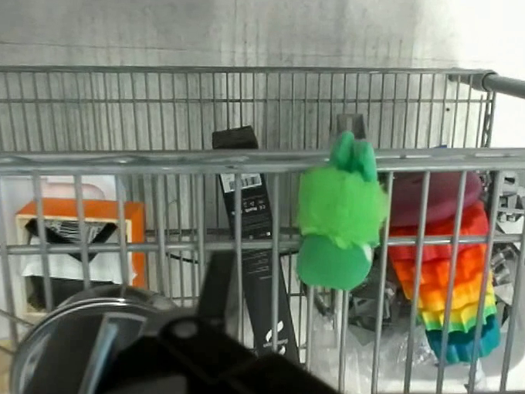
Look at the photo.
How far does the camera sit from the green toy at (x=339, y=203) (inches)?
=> Close to 11.7 inches.
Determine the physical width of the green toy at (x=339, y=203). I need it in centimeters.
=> Around 4.8 centimeters, I'd say.
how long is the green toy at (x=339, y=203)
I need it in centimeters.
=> About 9.2 centimeters.
